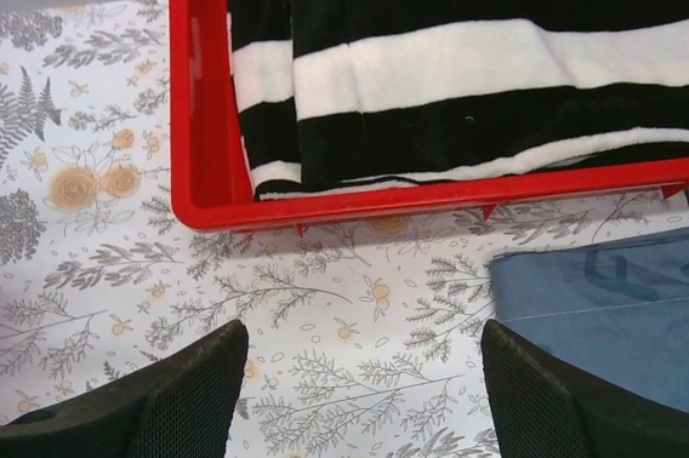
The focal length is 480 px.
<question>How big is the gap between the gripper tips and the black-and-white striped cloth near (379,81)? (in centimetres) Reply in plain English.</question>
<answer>It measures 26.4 centimeters.</answer>
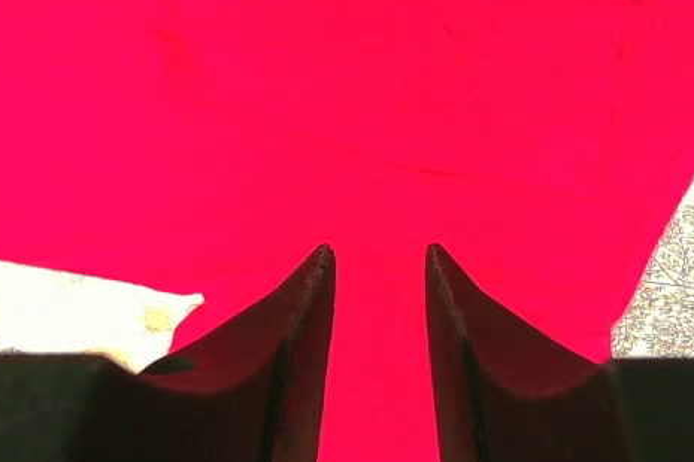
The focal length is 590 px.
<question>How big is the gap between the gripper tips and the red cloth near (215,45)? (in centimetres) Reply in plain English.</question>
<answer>It measures 14.7 centimeters.</answer>
